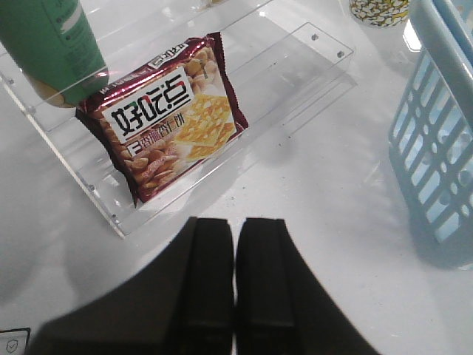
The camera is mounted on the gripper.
the maroon cracker packet at 163,118 span across ... 13.4 centimetres
